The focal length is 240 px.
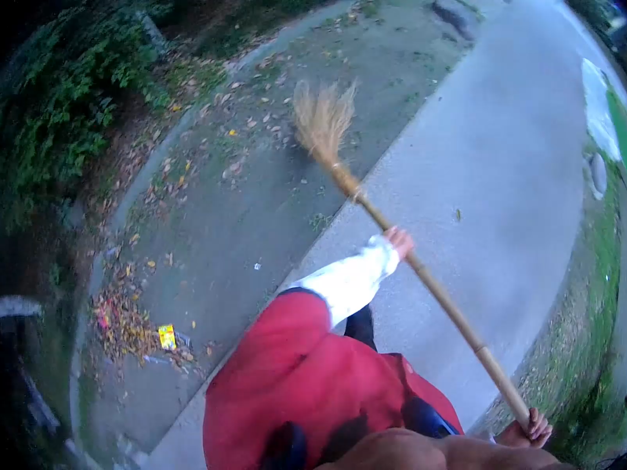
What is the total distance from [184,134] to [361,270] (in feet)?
4.757

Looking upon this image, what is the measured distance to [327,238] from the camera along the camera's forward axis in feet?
4.335

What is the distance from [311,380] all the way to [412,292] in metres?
1.325

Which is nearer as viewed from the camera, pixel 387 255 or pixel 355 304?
pixel 355 304

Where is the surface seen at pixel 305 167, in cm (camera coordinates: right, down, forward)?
(-4.5, -38.6, 134.2)

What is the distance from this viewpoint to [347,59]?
1410 mm

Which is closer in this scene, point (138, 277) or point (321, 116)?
point (321, 116)

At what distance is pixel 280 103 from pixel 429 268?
1347 millimetres

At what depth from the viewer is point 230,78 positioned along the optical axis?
4.382 feet

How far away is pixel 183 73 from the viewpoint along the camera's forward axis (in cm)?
124.7

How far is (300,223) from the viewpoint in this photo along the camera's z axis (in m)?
1.337

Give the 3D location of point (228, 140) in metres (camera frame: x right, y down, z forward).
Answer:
(-0.524, -0.575, 1.326)

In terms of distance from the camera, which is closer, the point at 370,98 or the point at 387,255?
the point at 387,255

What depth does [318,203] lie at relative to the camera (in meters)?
1.344

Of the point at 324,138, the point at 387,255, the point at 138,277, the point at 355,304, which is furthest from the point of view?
the point at 138,277

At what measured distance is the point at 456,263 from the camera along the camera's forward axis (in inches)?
50.34

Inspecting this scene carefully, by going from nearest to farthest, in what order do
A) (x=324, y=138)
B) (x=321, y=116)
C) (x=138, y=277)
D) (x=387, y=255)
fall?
(x=387, y=255) < (x=324, y=138) < (x=321, y=116) < (x=138, y=277)

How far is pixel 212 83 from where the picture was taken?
130.0 cm

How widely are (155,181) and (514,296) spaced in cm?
280.4

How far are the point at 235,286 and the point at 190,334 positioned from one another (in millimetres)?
492

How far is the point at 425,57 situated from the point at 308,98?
124.9 centimetres

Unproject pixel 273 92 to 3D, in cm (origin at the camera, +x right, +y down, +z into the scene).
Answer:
(-27.0, -91.6, 134.9)

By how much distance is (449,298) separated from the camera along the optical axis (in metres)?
1.318
